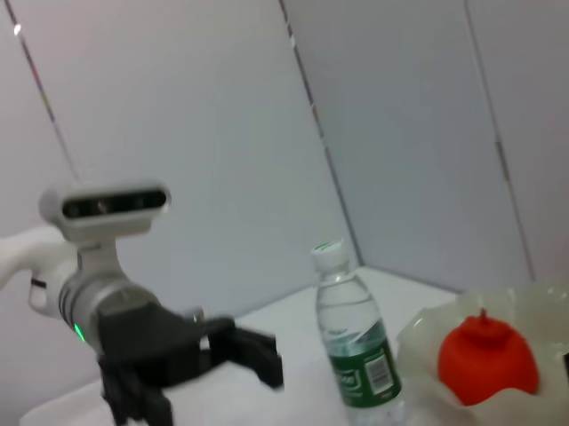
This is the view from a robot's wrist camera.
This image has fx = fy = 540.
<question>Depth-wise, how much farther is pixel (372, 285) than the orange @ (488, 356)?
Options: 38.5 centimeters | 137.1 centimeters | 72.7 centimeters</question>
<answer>38.5 centimeters</answer>
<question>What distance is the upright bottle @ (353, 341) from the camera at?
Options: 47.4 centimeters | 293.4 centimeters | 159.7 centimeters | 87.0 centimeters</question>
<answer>47.4 centimeters</answer>
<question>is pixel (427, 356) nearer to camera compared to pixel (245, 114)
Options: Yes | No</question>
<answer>Yes</answer>
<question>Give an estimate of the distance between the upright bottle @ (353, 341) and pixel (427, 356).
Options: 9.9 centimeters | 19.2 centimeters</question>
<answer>9.9 centimeters</answer>
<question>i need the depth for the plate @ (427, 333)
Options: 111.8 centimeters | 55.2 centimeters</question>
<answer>55.2 centimeters</answer>
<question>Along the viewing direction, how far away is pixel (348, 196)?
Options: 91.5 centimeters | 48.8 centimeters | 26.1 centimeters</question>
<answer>91.5 centimeters</answer>
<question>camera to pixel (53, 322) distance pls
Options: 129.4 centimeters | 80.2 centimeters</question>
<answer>80.2 centimeters</answer>
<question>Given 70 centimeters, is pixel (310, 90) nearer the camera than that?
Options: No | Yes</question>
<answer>No</answer>
